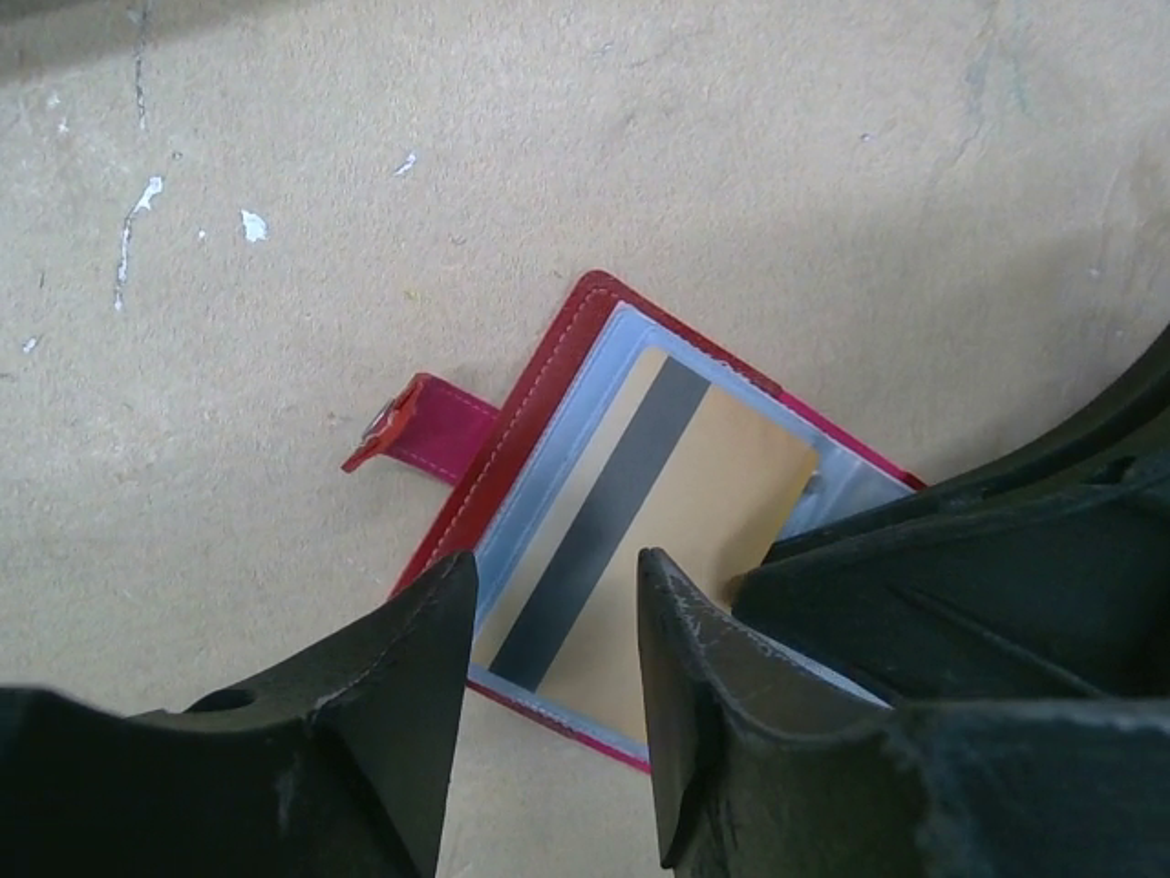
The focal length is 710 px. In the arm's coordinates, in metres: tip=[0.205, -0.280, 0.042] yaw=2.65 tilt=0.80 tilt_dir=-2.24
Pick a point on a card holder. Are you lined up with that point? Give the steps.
Card holder: pixel (479, 480)
Spot straight below the gripper: (543, 547)
Error right in the image ≈ -0.015 m
Error up in the image ≈ 0.015 m
Image right, in the arm's axes = (cos(yaw), sin(yaw)) = (cos(2.65), sin(2.65)) = (-0.882, 0.472)
Image up, in the arm's axes = (-sin(yaw), cos(yaw)) = (-0.472, -0.882)
Move = error right × image right + error up × image up = -0.015 × (-0.882, 0.472) + 0.015 × (-0.472, -0.882) = (0.006, -0.020) m
New position = tip + move = (0.205, -0.280) + (0.006, -0.020) = (0.211, -0.300) m
Length of the move = √(0.006² + (-0.020)²) = 0.021 m
Lined up (within 0.02 m)? 0.021 ≥ 0.02, so no
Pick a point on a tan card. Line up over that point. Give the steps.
Tan card: pixel (723, 503)
Spot straight below the gripper: (543, 547)
Error right in the image ≈ 0.044 m
Error up in the image ≈ 0.009 m
Image right, in the arm's axes = (cos(yaw), sin(yaw)) = (cos(2.65), sin(2.65)) = (-0.882, 0.472)
Image up, in the arm's axes = (-sin(yaw), cos(yaw)) = (-0.472, -0.882)
Move = error right × image right + error up × image up = 0.044 × (-0.882, 0.472) + 0.009 × (-0.472, -0.882) = (-0.043, 0.013) m
New position = tip + move = (0.205, -0.280) + (-0.043, 0.013) = (0.162, -0.267) m
Length of the move = √((-0.043)² + 0.013²) = 0.045 m
Lined up before the move (within 0.02 m)? 0.045 ≥ 0.02, so no
